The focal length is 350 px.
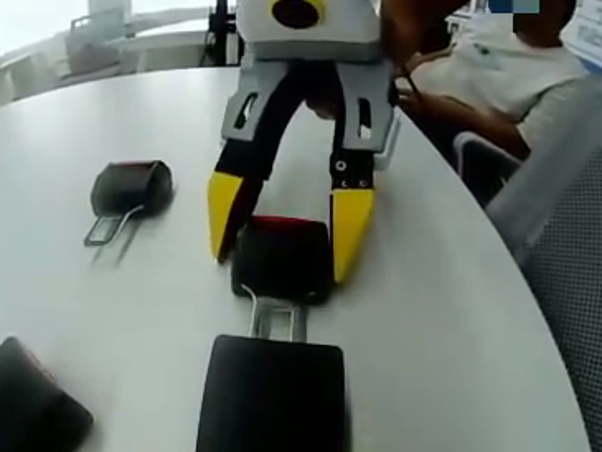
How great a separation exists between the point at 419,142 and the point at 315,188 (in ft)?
0.67

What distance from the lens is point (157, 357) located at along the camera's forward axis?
14.1cm

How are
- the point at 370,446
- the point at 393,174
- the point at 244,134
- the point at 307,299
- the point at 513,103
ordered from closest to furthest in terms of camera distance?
1. the point at 370,446
2. the point at 307,299
3. the point at 244,134
4. the point at 393,174
5. the point at 513,103

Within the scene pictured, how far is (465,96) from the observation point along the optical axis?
0.91 metres

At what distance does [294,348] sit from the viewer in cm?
11.6

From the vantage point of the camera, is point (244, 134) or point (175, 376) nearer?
point (175, 376)

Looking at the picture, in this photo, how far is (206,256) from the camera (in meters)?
0.20

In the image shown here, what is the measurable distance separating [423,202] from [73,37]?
11.320ft

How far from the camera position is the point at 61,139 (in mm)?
358

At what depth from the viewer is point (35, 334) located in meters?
0.14

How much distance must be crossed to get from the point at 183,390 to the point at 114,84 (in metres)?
0.67

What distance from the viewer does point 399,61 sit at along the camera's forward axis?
213 millimetres

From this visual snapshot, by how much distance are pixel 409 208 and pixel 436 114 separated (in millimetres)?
781

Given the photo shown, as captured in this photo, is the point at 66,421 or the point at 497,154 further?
the point at 497,154

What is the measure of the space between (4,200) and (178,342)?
0.25 metres

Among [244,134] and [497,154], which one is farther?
[497,154]

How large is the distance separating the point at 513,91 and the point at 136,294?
1.06 meters

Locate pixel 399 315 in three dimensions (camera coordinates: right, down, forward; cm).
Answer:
(5.4, 4.6, 18.0)

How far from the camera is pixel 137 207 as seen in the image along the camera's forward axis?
21.7cm

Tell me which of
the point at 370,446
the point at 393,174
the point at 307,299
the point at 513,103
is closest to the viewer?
the point at 370,446

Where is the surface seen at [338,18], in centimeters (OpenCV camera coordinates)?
(2.4, -11.6, 16.9)

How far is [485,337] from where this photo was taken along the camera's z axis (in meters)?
0.18

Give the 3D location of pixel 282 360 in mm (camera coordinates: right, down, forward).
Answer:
(-6, 45, 112)
